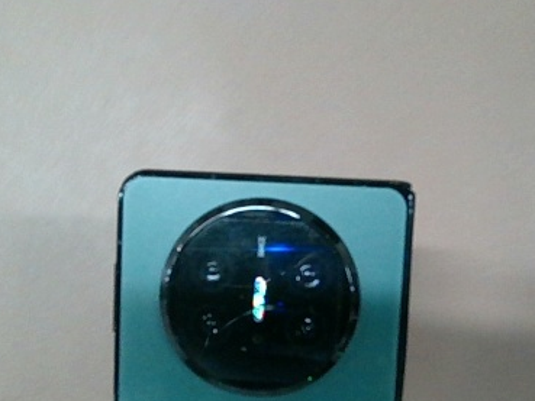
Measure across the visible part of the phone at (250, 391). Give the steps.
Real size ≈ 7.0 cm
Edge pixels: (116, 386), (399, 398)
Size in pixels = √((399 − 116)² + (398 − 386)²) = 283 px
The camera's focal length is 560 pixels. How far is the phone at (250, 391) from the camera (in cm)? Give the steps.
Depth = focal length × real size / size in pixels = 560 × 7.0 / 283 = 13.9 cm
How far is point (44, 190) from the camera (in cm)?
22.0
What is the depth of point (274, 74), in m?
0.221
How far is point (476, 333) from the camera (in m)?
0.226
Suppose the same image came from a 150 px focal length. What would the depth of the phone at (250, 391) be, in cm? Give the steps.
Depth = focal length × real size / size in pixels = 150 × 7.0 / 283 = 3.7 cm
